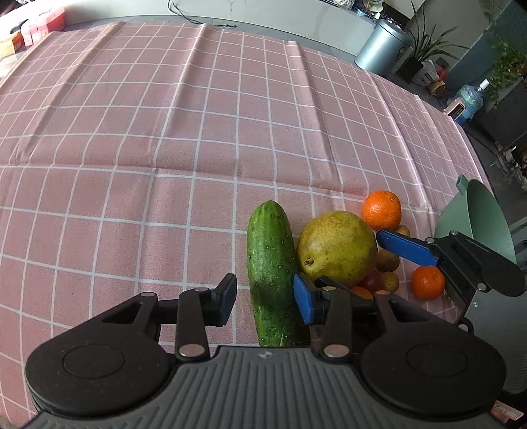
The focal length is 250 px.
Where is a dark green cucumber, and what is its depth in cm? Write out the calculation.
Pixel: (271, 262)
Edge pixels: (249, 279), (297, 271)
Apparent span = √((297 - 249)² + (279 - 271)²) = 49 px
Real span ≈ 3.3 cm
Depth = focal length × real span / apparent span = 250 × 3.3 / 49 = 16.8 cm
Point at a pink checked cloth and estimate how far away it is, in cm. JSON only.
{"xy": [143, 142], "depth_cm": 20.9}
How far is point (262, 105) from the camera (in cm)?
27.8
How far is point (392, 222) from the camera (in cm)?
22.8
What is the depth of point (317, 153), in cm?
26.9
